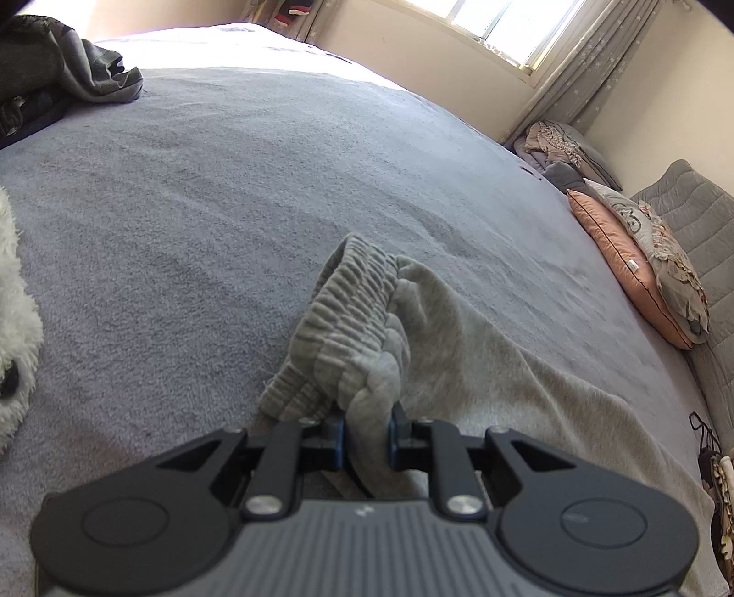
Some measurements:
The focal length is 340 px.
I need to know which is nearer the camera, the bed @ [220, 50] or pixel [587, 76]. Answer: bed @ [220, 50]
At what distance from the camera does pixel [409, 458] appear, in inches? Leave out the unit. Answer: 4.0
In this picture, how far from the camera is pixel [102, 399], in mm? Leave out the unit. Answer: 131
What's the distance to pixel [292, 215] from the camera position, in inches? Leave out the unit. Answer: 11.4
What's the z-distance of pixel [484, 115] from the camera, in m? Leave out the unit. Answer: 1.990
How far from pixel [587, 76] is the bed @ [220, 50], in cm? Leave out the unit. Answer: 233.9
